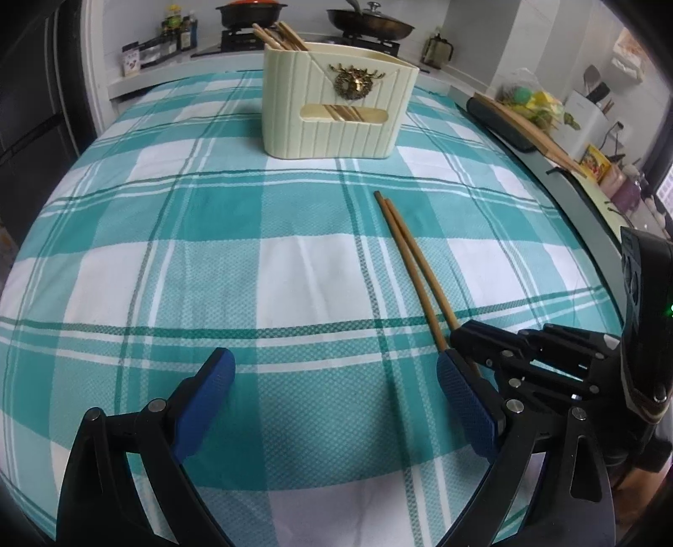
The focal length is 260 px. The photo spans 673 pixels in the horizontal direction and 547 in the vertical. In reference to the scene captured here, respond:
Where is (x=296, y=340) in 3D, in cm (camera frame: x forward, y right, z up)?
(15.4, -2.3, -3.7)

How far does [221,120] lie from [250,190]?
194 mm

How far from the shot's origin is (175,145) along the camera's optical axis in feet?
0.841

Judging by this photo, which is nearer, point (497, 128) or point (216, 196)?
point (216, 196)

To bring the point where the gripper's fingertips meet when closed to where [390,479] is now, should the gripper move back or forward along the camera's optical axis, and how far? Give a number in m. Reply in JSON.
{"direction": "back", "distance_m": 0.019}

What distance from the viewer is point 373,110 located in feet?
0.759

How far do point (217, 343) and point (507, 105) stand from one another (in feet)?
3.436

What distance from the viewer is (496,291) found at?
20.3 cm

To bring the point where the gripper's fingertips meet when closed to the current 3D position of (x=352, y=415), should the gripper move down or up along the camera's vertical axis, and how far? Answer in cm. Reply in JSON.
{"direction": "down", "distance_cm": 4.2}

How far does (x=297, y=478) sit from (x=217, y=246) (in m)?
0.165

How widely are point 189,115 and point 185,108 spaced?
0.177 feet

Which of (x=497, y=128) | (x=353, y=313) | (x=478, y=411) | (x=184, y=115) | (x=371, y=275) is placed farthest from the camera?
(x=497, y=128)

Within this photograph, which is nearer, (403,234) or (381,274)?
(381,274)

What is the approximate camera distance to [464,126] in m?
0.460

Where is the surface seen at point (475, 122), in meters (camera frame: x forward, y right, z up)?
(0.520, 0.374, 0.413)

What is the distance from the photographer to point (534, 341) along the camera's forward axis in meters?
0.132

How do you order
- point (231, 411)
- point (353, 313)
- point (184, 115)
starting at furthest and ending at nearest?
point (184, 115)
point (353, 313)
point (231, 411)

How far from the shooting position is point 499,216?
0.889ft

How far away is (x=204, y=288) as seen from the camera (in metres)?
0.162

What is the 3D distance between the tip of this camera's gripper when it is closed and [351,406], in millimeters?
39

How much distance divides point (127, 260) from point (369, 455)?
0.726 ft

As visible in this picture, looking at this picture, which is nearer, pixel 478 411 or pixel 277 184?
pixel 478 411

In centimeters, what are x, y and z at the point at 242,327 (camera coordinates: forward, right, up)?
(15.2, -5.6, -3.0)

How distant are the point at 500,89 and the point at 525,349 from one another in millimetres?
1012

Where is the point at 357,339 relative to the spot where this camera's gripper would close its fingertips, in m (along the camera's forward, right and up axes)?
(0.027, 0.015, -0.003)

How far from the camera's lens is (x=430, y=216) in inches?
9.50

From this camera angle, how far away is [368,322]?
0.166 metres
